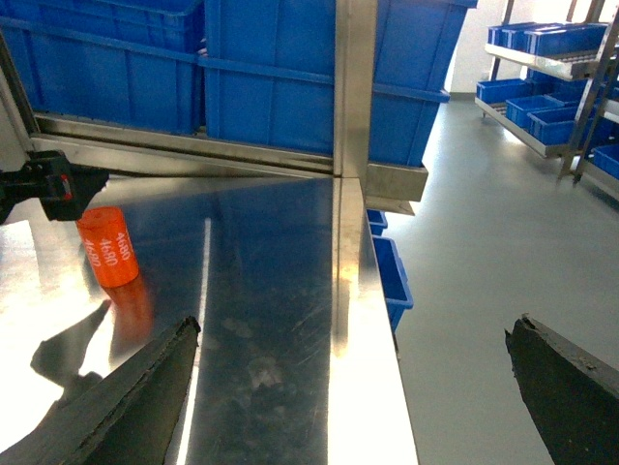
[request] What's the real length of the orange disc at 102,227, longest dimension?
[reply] ~9.0 centimetres
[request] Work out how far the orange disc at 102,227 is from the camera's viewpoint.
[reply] ~41.0 centimetres
